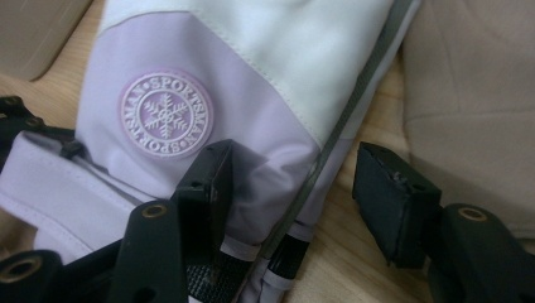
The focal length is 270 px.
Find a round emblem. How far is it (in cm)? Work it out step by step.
Location: (165, 104)
Edge pixels: (123, 120), (211, 107)
Size in pixels = sqrt((211 - 123)^2 + (120 - 107)^2) = 89 px
Actual size: about 3.1 cm
Depth = focal length * actual size / size in pixels = 270 * 3.1 / 89 = 9.4 cm
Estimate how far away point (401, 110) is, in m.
0.118
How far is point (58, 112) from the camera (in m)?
0.233
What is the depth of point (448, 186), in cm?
10.3
